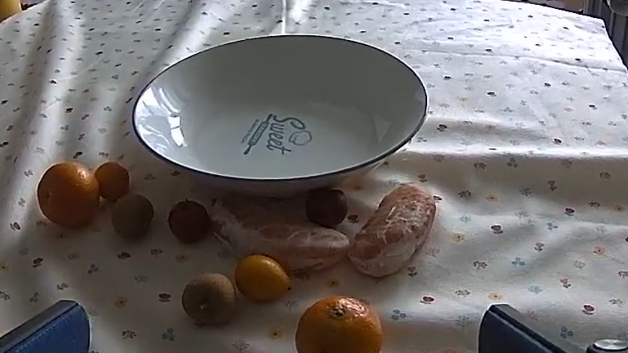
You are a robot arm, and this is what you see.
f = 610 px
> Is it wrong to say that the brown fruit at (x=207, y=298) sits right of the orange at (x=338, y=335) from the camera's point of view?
yes
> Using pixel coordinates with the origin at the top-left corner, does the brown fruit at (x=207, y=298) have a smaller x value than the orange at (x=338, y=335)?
yes
